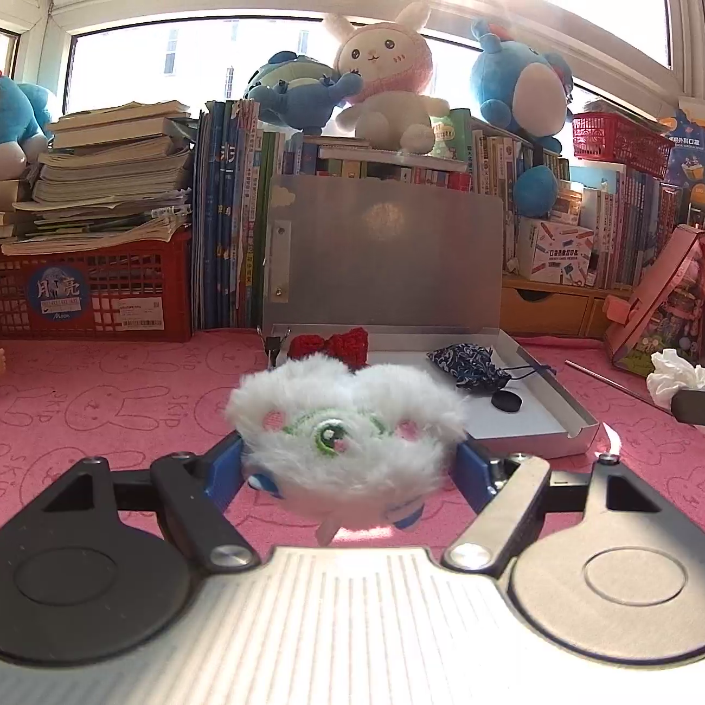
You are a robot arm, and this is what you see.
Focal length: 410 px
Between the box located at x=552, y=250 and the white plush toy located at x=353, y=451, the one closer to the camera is the white plush toy.
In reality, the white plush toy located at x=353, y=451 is 73 millimeters wide.
